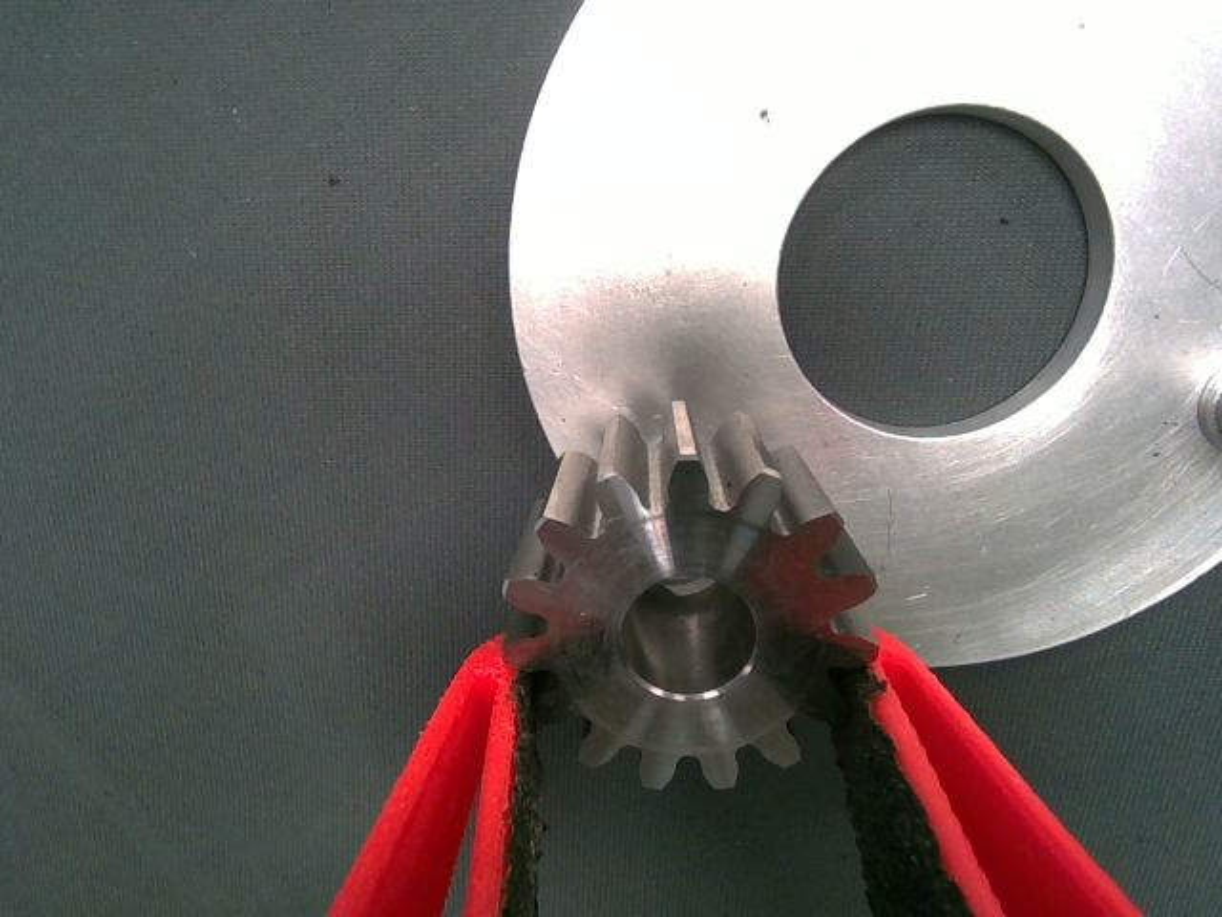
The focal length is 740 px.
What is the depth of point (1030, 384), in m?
0.12
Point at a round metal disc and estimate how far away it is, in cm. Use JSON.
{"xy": [1020, 526], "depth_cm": 12.3}
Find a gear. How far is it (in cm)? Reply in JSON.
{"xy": [684, 572], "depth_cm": 7.8}
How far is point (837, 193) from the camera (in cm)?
11.5
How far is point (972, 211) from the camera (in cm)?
11.4
